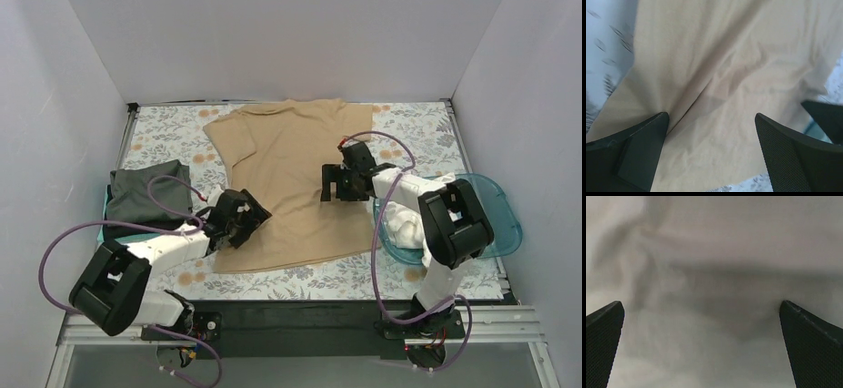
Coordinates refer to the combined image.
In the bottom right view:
gap fingertips the tan cloth near (703,241): 0.04 m.
